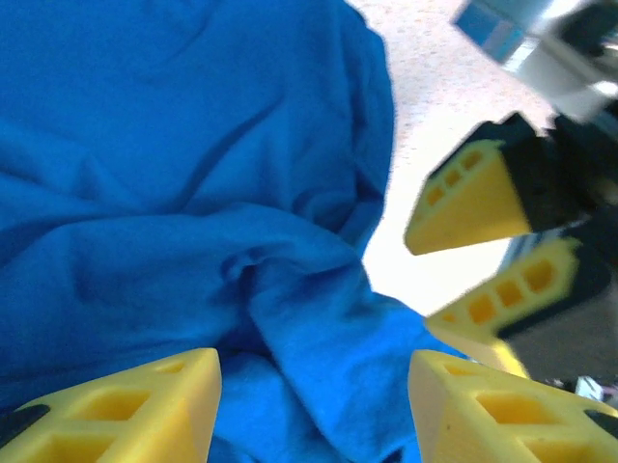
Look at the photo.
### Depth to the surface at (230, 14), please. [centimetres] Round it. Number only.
26

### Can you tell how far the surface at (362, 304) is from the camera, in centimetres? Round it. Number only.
20

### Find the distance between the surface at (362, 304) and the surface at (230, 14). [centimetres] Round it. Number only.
21

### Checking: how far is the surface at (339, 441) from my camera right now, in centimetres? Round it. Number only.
17

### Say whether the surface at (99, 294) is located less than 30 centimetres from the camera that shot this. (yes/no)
yes

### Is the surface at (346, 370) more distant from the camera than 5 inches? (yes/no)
yes

